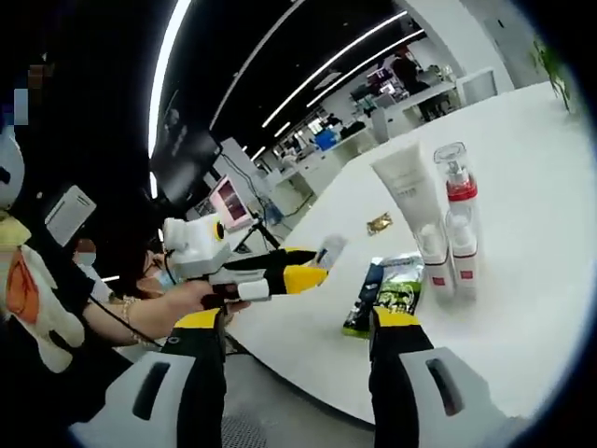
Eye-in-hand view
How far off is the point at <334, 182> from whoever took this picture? Maybe 106.1 centimeters.
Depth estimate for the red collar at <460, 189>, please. Around 14.7 centimeters.
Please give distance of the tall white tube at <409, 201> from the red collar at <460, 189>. It comes to 6.3 centimeters.
